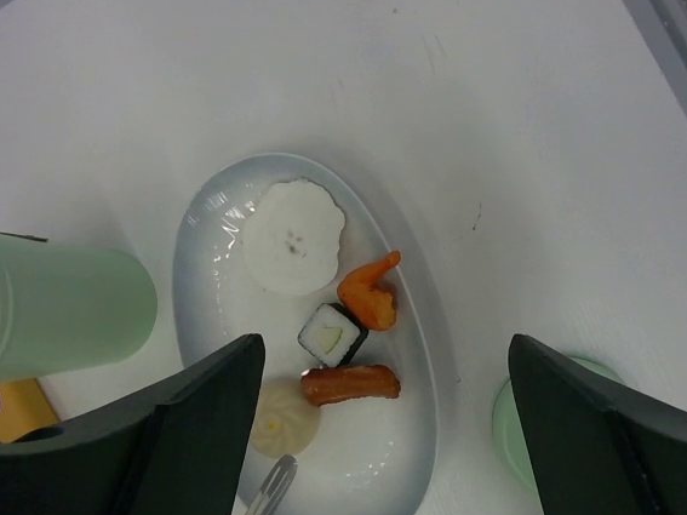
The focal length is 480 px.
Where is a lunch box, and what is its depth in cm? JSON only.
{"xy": [72, 321], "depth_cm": 34.0}
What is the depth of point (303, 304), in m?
0.394
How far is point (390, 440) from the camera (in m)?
0.376
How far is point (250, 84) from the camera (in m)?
0.419
